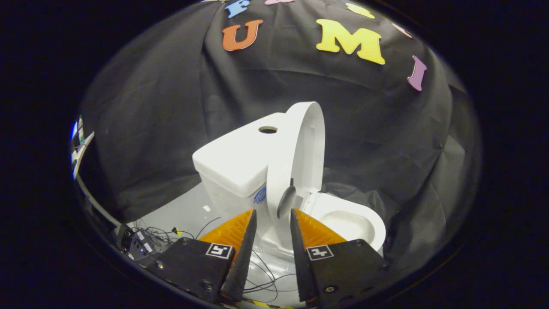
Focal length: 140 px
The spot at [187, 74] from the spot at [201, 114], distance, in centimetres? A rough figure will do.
~47 cm
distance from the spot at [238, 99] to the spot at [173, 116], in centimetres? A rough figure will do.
~56 cm
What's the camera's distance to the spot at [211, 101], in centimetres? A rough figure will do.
~102 cm
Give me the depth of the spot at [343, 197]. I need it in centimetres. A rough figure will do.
~112 cm
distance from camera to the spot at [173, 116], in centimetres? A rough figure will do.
~81 cm
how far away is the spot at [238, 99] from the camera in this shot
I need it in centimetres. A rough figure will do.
~97 cm
